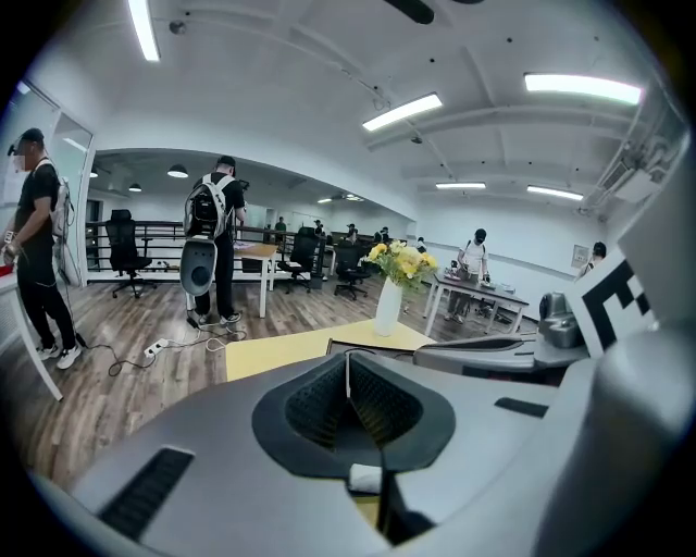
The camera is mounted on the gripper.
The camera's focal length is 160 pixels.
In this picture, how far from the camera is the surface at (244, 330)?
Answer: 141.8 cm
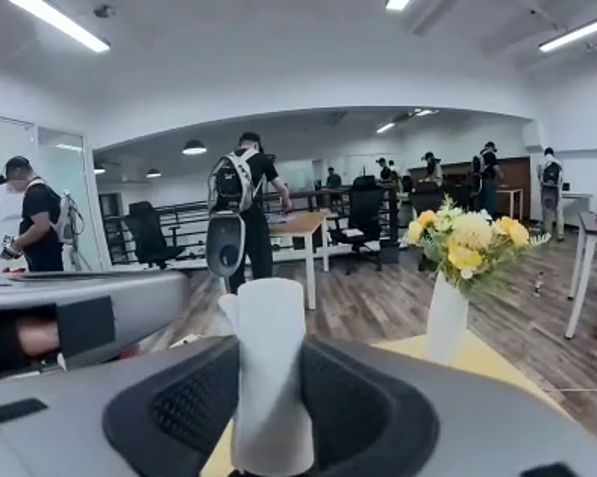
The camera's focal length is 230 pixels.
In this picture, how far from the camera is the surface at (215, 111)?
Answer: 270.3 cm
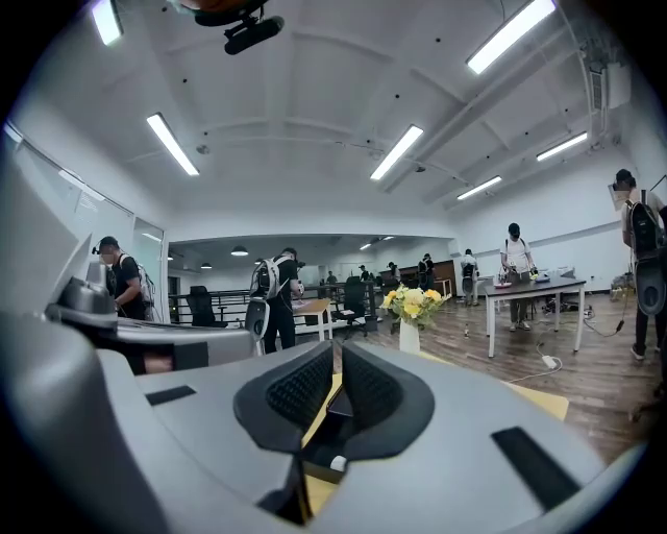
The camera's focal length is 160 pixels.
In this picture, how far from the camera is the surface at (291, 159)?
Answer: 286.8 cm
